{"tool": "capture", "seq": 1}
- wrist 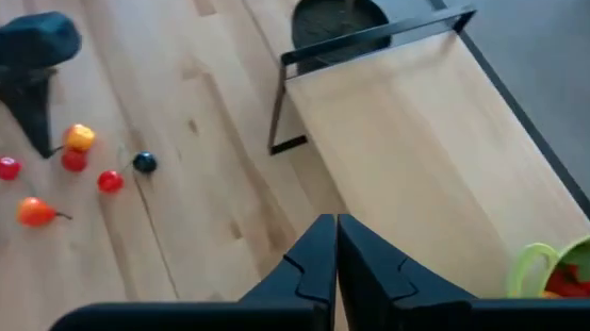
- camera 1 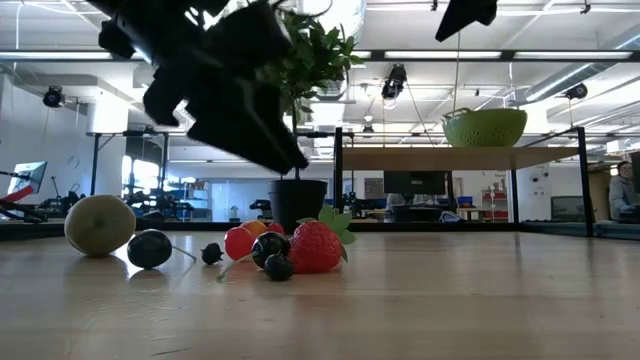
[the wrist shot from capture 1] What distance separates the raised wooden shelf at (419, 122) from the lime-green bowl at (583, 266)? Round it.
Approximately 6 inches
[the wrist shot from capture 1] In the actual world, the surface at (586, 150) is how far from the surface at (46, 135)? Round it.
Approximately 80 inches
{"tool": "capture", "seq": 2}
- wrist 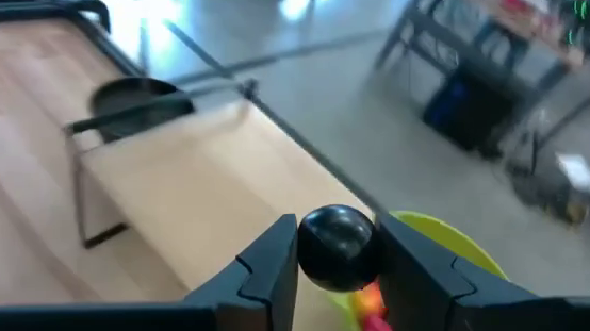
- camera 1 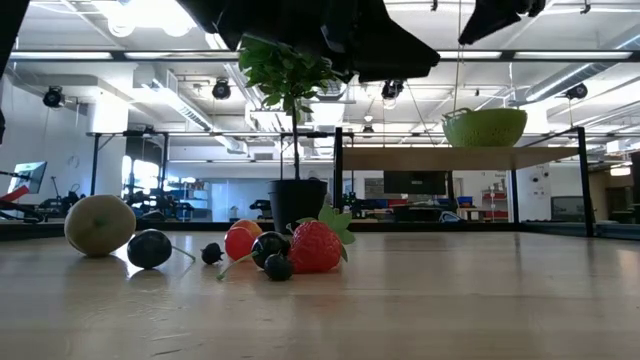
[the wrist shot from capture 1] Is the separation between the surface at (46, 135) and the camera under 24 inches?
Yes
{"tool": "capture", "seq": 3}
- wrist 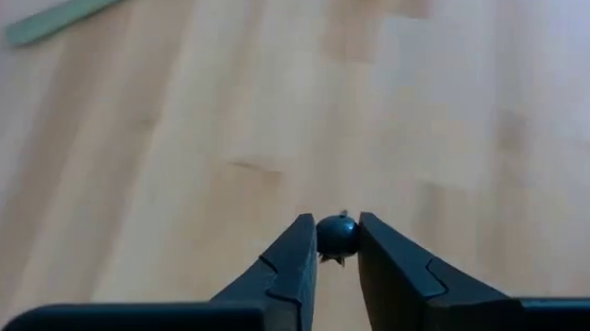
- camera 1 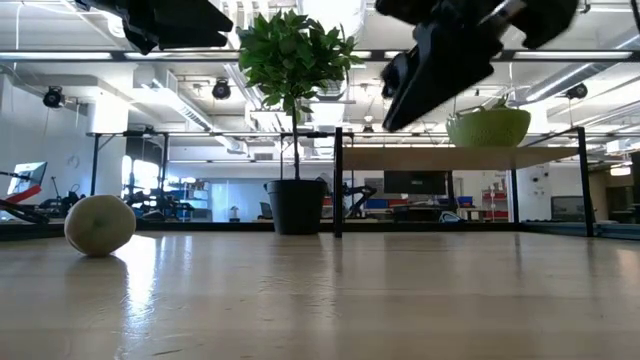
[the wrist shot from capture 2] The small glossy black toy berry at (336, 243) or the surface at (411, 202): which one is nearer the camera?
The small glossy black toy berry at (336, 243)
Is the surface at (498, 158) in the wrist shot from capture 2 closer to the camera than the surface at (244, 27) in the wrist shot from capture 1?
No
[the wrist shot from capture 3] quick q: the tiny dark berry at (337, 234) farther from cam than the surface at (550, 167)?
No
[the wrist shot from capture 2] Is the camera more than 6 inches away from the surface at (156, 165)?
Yes
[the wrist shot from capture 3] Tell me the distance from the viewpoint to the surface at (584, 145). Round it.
Approximately 9 inches
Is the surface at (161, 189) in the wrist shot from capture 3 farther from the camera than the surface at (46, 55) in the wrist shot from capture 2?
No
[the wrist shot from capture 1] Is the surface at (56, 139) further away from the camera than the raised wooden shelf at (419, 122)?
Yes
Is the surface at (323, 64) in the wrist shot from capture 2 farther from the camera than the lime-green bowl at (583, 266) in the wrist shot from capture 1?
Yes
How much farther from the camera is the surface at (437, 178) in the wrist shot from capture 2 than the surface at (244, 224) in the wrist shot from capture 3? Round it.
80 inches
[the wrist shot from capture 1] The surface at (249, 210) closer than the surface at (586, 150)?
Yes
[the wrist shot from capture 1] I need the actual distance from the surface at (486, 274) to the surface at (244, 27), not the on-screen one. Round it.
Approximately 17 inches
